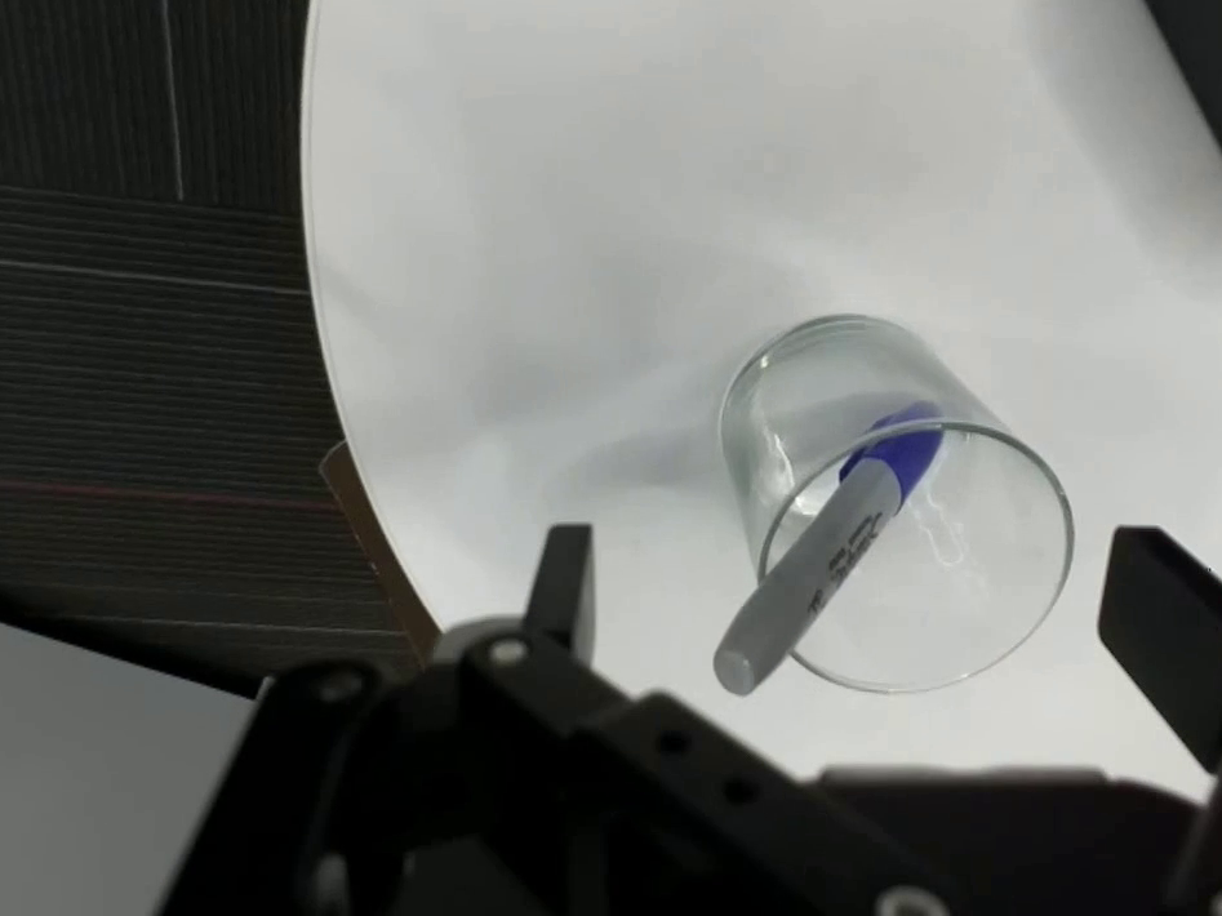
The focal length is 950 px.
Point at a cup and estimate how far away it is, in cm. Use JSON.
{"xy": [955, 627], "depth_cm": 26.8}
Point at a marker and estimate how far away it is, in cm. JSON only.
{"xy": [881, 472], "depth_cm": 27.0}
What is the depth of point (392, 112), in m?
0.26
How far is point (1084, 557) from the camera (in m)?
0.36
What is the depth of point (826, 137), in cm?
27.7
